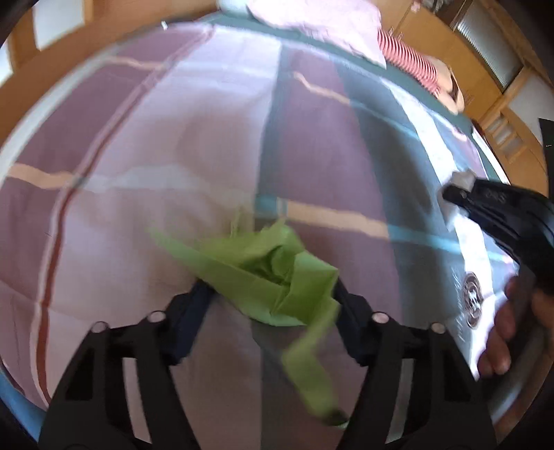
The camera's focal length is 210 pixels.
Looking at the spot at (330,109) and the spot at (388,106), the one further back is the spot at (388,106).
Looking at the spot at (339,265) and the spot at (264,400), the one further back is the spot at (339,265).
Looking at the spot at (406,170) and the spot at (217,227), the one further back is the spot at (406,170).
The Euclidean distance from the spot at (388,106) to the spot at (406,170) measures 175 millimeters.
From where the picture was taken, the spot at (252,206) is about 140 millimeters away.
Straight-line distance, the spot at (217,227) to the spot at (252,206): 28 millimeters.
